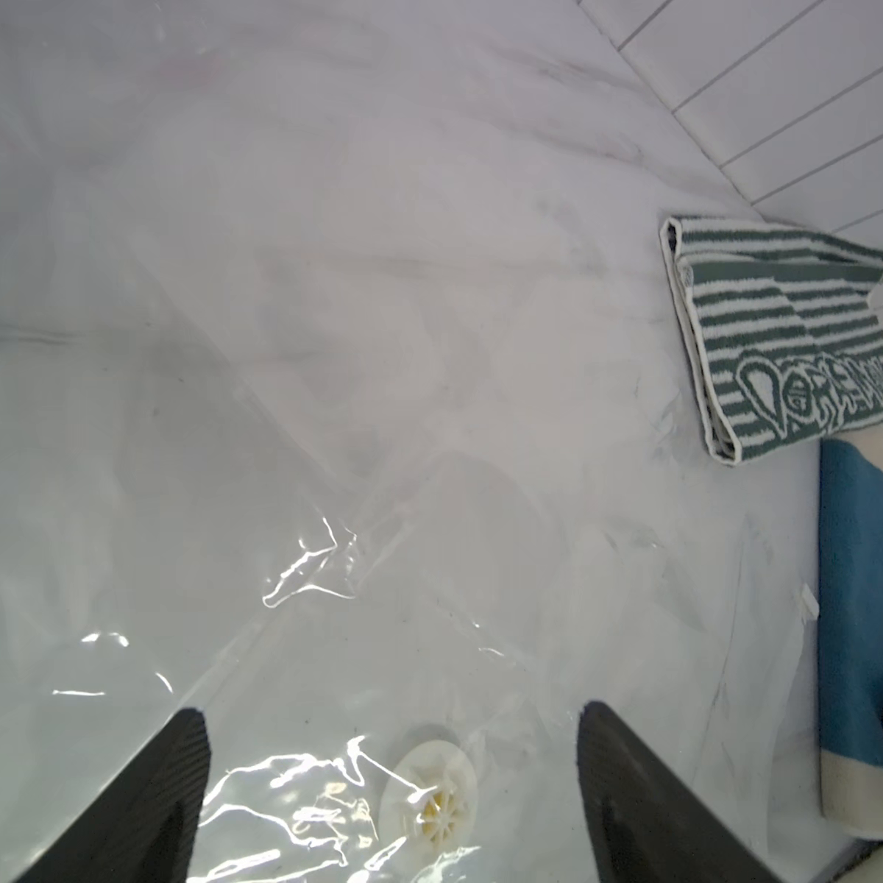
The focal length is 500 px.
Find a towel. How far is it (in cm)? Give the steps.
Position in the image: (797, 375)
Edge pixels: (775, 224), (820, 436)
Size in the image = √((820 − 775)² + (436 − 224)²) = 217 px
Physical size ≈ 18.6 cm
Distance from the camera = focal length × physical size ÷ size in the image = 500 × 18.6 ÷ 217 = 42.9 cm
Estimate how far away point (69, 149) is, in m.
0.194
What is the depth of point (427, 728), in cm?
24.1
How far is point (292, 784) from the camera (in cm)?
20.7
